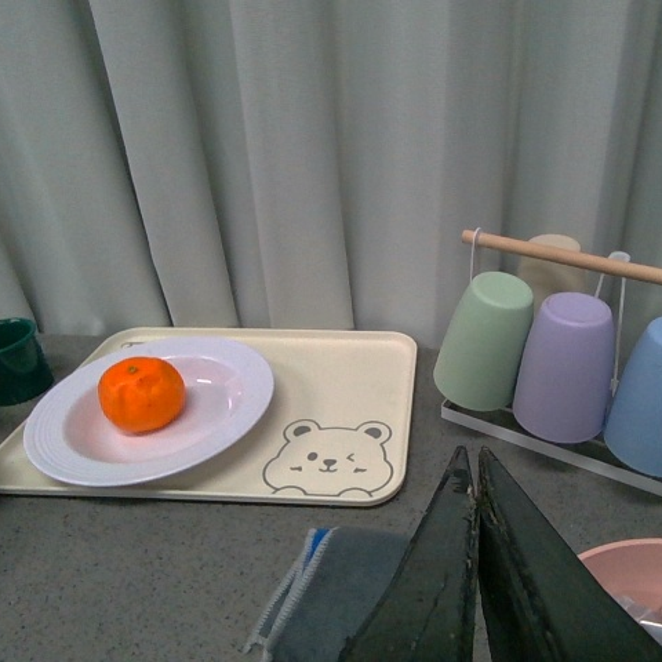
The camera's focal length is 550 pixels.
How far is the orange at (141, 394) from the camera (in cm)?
52.1
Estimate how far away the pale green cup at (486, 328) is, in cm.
48.3
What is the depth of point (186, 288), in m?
0.656
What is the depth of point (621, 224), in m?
0.630
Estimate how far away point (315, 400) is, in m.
0.584
